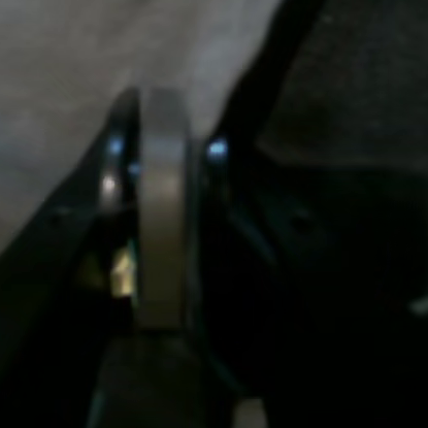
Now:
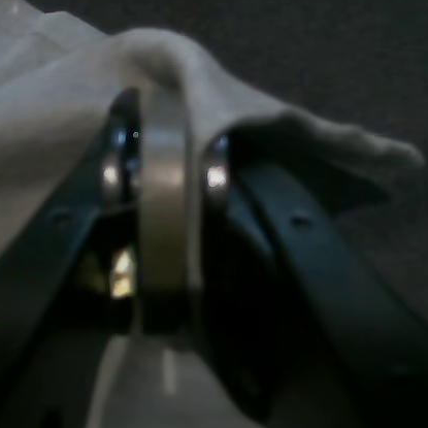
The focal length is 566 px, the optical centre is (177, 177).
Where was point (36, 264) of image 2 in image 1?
on the gripper
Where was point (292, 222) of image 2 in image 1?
on the gripper
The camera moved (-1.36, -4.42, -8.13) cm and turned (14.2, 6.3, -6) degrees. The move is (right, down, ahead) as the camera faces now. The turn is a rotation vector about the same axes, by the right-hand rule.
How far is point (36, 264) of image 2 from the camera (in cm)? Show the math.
In image 1: it moves with the camera, so can't triangulate
Depth by eye ≈ 7.4 cm
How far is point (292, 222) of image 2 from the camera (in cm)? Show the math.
In image 1: it moves with the camera, so can't triangulate
Depth by eye ≈ 8.1 cm
